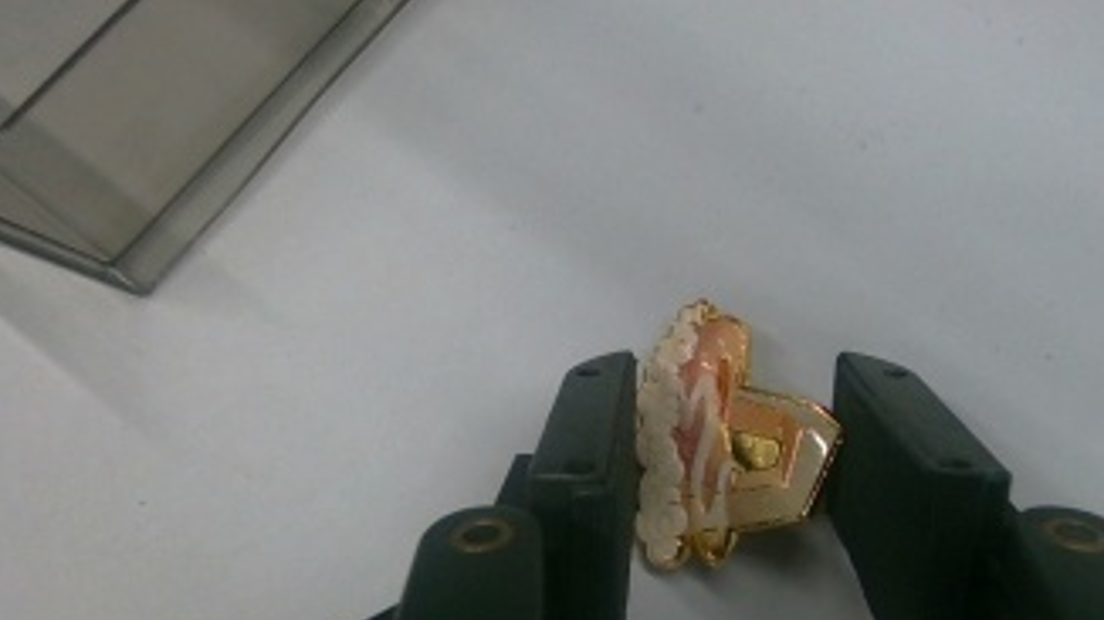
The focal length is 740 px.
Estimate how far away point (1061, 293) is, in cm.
11.5
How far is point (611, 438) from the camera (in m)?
0.076
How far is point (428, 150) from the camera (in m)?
0.121
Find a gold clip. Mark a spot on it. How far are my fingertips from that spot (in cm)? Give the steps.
Where the fingertips would meet: at (714, 408), depth ≈ 11.2 cm
Gold clip: at (739, 442), depth ≈ 10.1 cm
Forward = object depth − fingertip depth = 10.1 − 11.2 = -1.1 cm
Right of the fingertips ≈ 0.3 cm
Down from the fingertips ≈ 0.4 cm
Straight-line distance = √(forward² + right² + down²) = √((-1.1)² + 0.3² + 0.4²) = 1.2 cm
